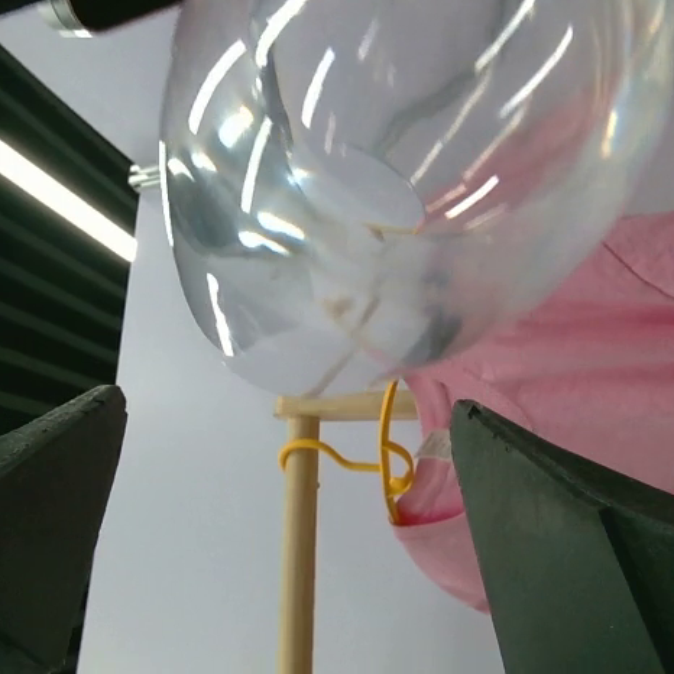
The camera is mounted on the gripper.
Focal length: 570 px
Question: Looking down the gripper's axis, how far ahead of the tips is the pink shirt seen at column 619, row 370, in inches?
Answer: Around 4.6 in forward.

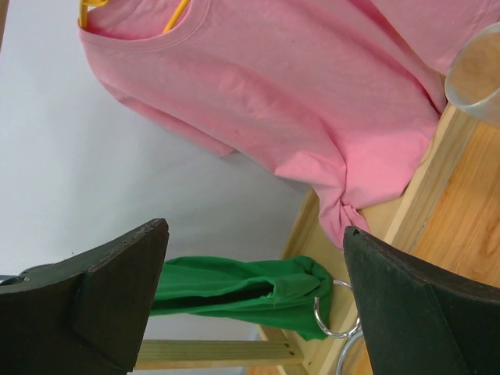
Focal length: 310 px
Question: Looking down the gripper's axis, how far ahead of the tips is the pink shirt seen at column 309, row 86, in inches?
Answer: Around 11.9 in forward.

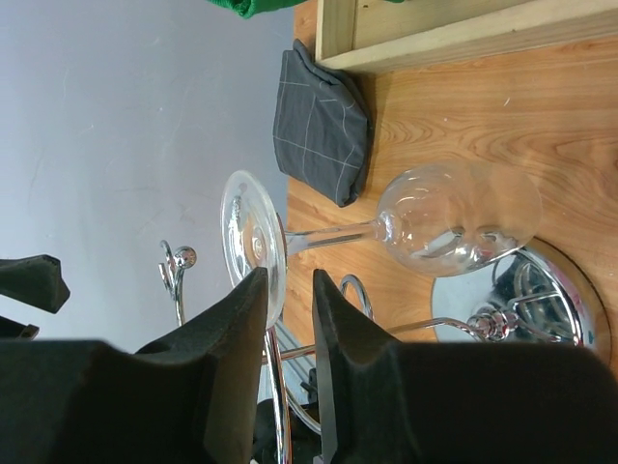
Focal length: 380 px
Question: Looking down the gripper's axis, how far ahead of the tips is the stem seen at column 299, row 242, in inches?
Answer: Around 1.2 in forward.

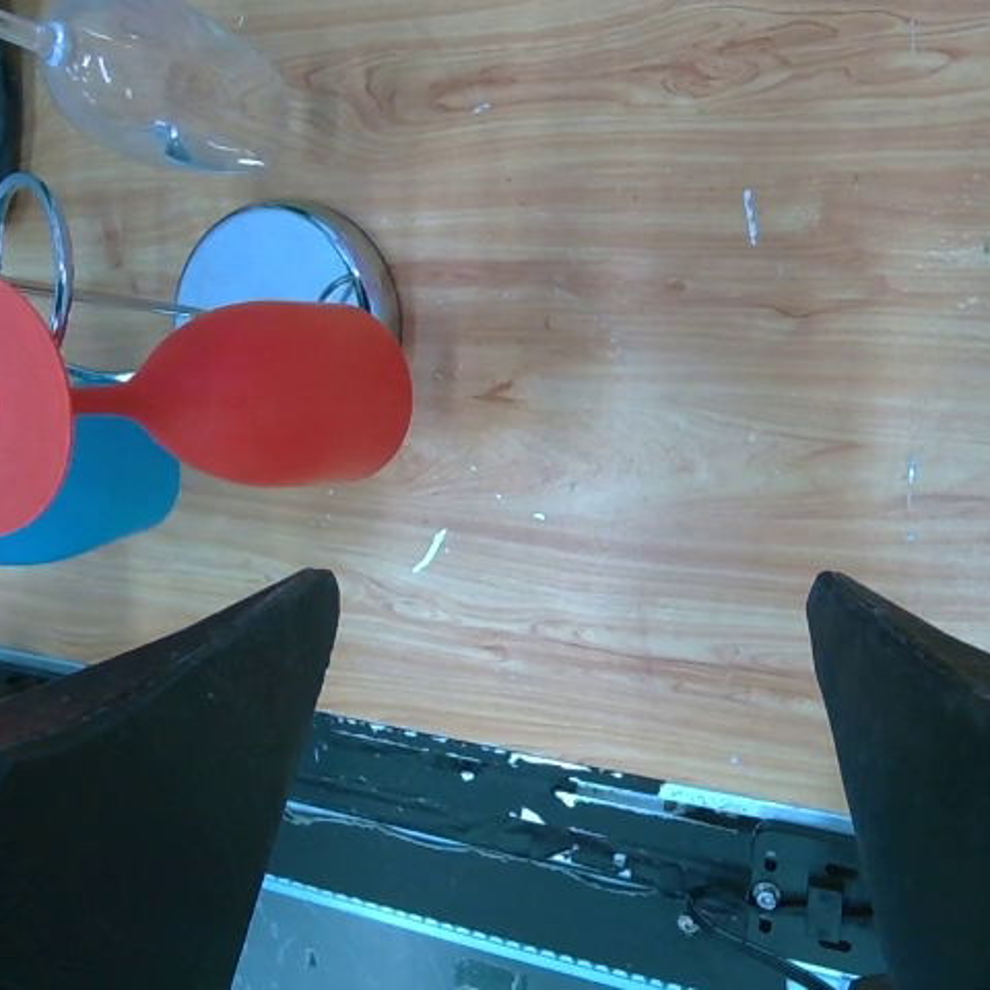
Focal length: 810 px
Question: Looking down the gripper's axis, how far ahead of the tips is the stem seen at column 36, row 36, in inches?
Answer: Around 9.5 in forward.

